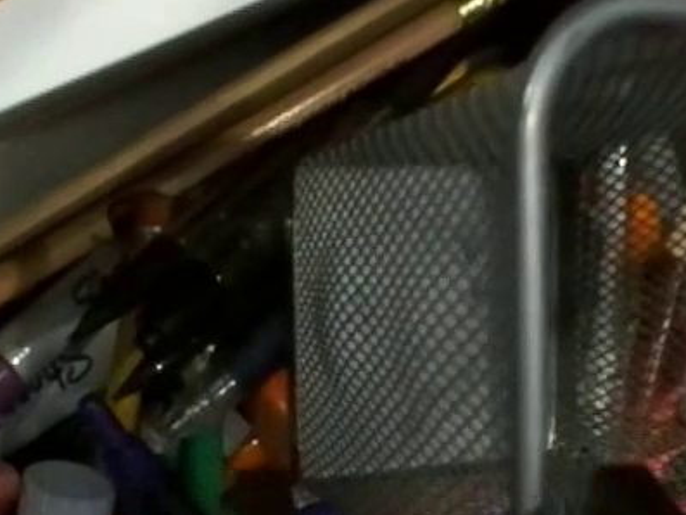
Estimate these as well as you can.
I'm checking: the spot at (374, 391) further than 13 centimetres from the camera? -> yes
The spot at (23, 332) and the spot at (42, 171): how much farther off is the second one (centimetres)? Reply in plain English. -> 6.1 centimetres behind.
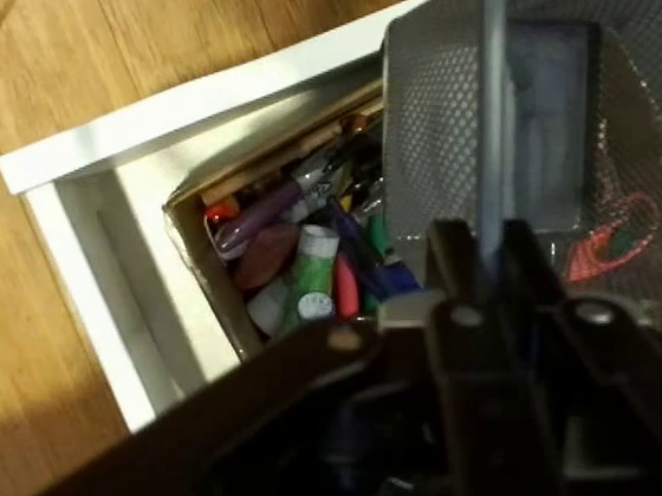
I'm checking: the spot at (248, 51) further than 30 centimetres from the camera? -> yes
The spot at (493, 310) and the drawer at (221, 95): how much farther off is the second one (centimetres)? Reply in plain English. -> 22.0 centimetres behind.
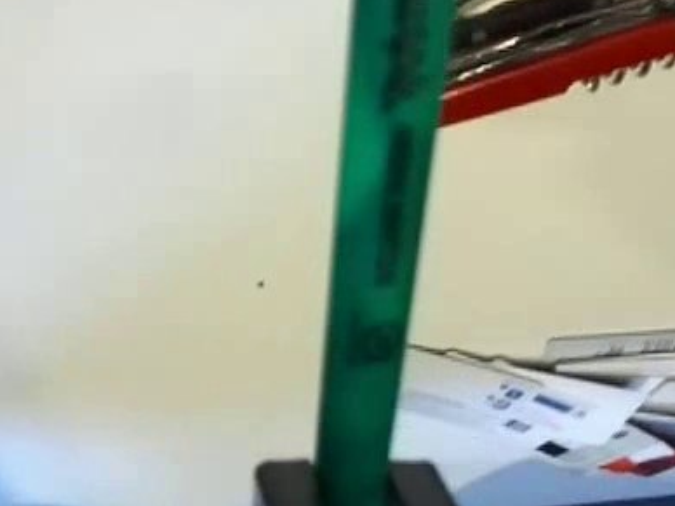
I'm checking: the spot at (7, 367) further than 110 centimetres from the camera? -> no
